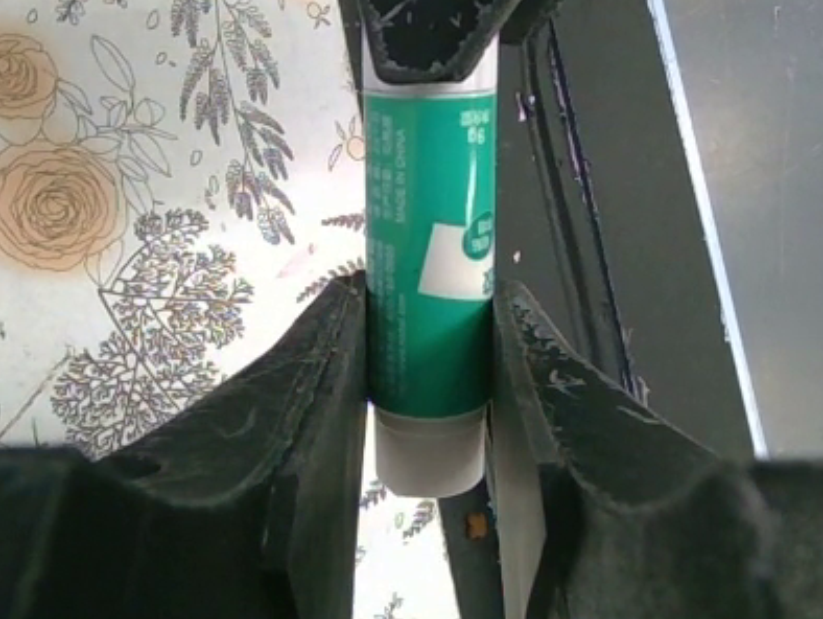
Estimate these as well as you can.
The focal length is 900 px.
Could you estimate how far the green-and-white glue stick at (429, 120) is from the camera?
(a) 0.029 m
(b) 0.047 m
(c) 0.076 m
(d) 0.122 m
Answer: d
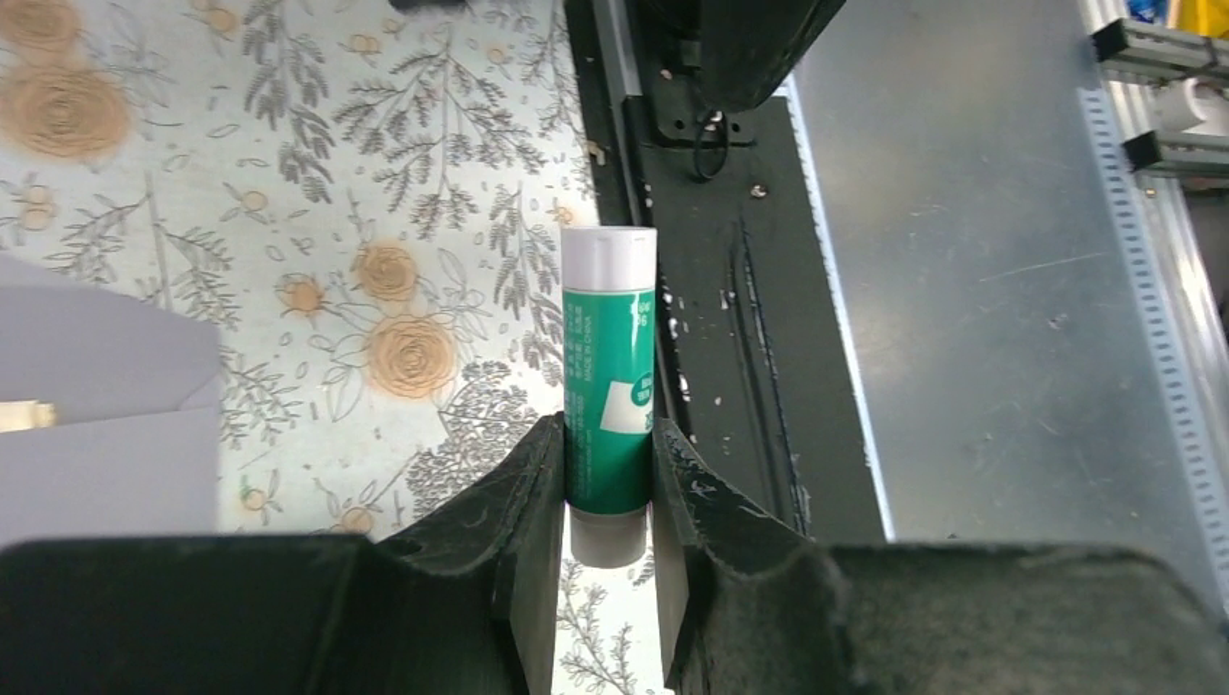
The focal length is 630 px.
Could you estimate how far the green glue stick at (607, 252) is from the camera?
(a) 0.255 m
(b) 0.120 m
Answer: b
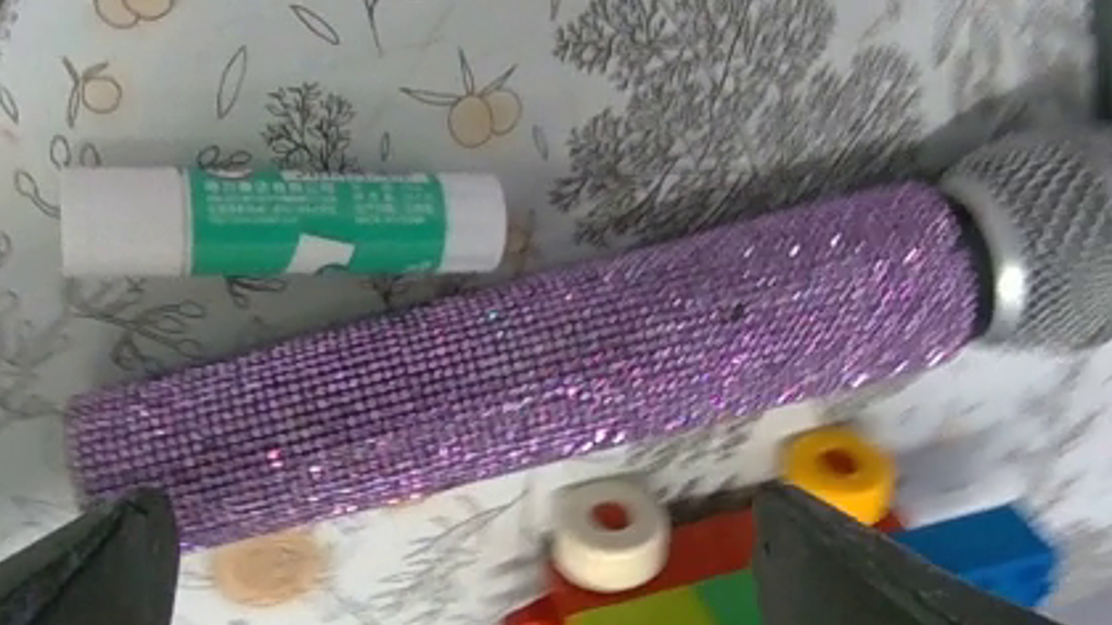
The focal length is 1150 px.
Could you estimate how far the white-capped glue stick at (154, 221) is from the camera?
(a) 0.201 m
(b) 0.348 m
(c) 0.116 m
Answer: a
